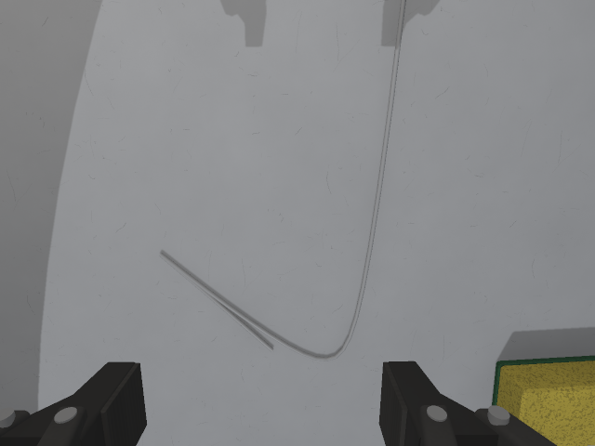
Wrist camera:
| depth to the sponge located at x=550, y=396 | 270 mm |
| point x=49, y=291 range from camera | 280 mm |
| point x=243, y=444 camera distance | 321 mm |
| depth at point x=152, y=248 | 273 mm |
| camera depth of point x=209, y=192 | 264 mm |
